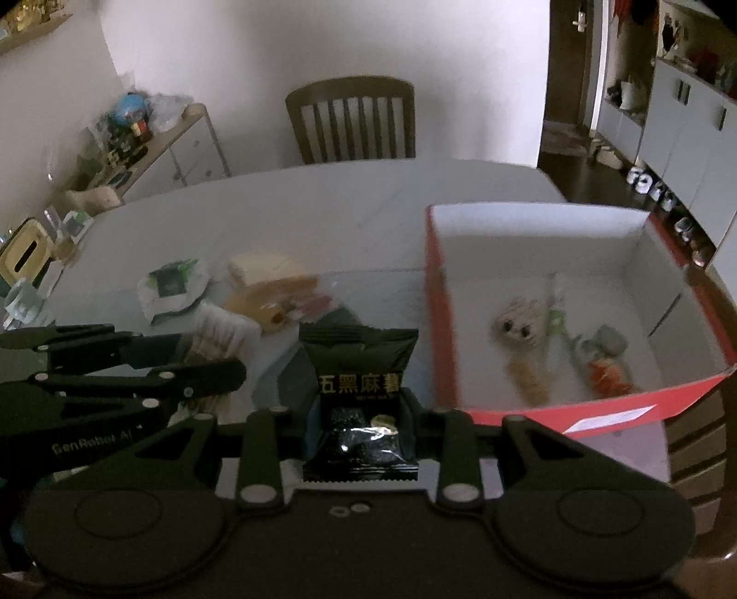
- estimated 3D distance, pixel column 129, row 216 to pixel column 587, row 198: 76.4 inches.
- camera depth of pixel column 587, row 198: 57.7 inches.
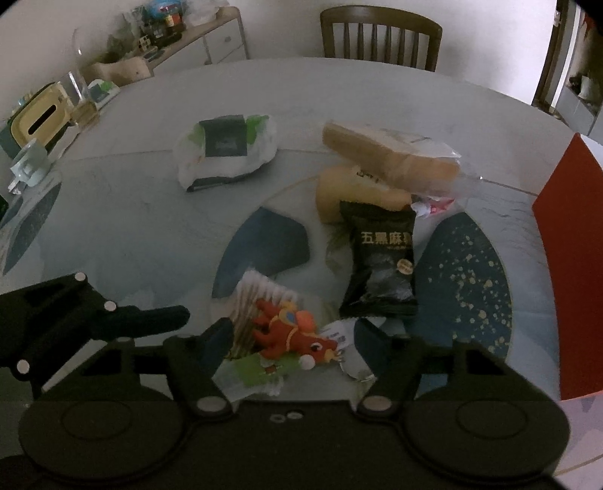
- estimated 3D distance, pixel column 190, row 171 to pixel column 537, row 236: 13.9 inches.
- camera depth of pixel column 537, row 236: 8.0 inches.
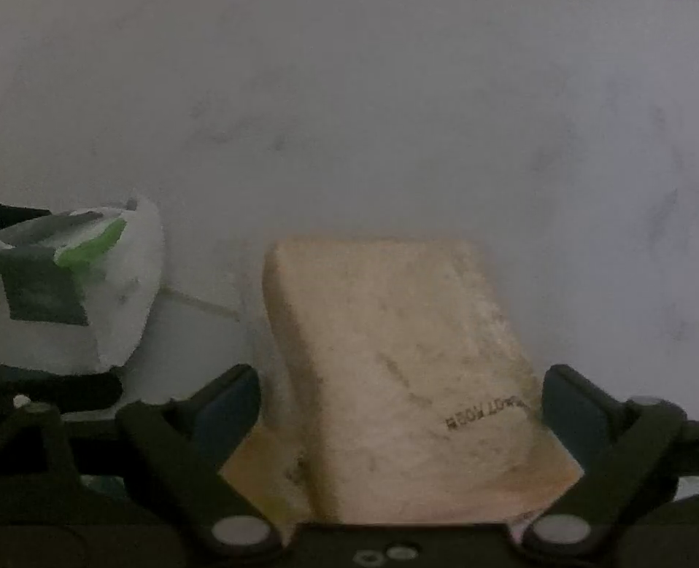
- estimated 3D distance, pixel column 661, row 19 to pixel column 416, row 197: 8.0 inches.
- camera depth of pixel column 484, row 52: 10.5 inches.
